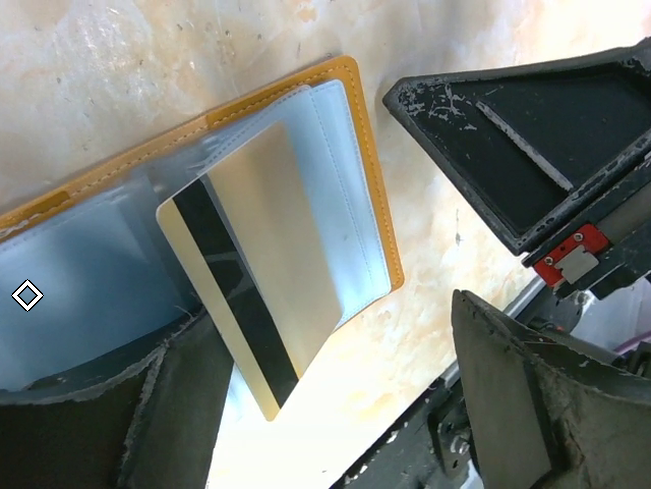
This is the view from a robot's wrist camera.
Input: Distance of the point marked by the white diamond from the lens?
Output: 108 millimetres
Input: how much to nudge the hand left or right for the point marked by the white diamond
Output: 79 millimetres to the left
